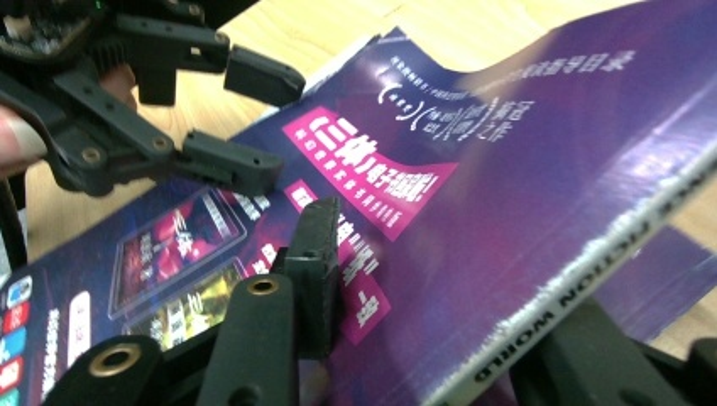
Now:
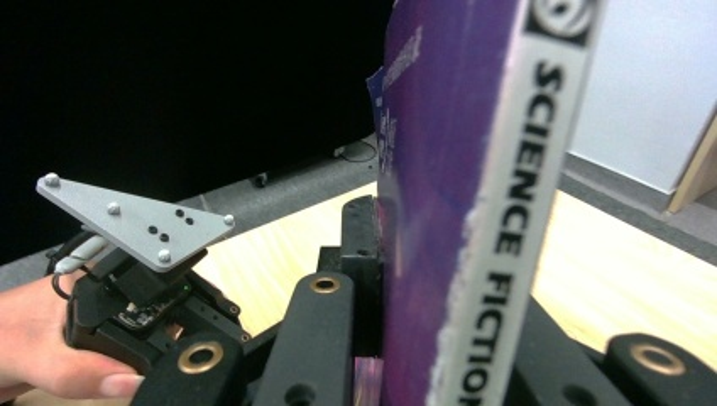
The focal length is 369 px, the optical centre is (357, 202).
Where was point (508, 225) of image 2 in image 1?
moved
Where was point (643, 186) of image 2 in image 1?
out of view
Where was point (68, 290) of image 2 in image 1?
out of view
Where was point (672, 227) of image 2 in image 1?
out of view
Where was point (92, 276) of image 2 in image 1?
out of view
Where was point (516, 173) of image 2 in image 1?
moved
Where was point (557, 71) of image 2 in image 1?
moved
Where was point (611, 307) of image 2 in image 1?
out of view
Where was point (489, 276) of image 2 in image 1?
moved
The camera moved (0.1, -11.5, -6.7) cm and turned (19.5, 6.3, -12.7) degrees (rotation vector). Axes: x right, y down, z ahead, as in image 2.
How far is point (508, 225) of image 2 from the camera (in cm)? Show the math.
Same point in image 1: it moved, so can't triangulate
Estimated depth ≈ 3.8 cm
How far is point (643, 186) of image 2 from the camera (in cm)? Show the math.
Same point in image 1: out of view, so can't triangulate
Estimated depth ≈ 130.8 cm
